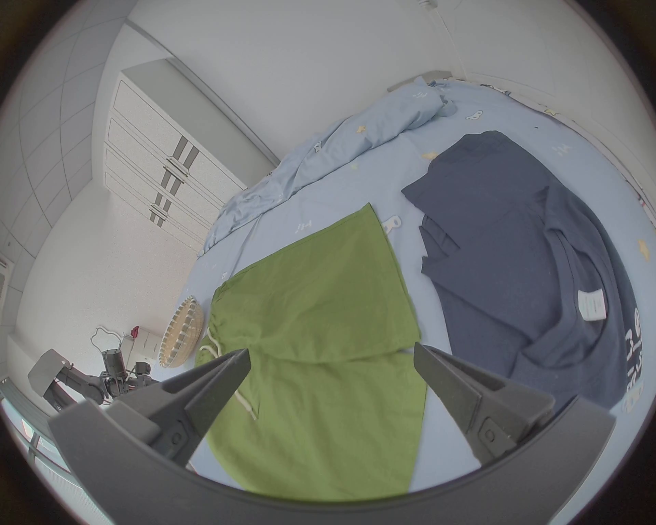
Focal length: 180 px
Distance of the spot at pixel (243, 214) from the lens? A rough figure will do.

Approximately 0.80 m

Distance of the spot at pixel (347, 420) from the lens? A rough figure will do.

Approximately 0.16 m

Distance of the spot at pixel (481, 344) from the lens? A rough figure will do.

Approximately 0.13 m

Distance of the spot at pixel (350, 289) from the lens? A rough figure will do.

Approximately 0.24 m

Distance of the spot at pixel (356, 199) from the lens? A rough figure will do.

Approximately 0.38 m

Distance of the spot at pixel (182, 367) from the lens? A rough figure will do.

Approximately 0.47 m

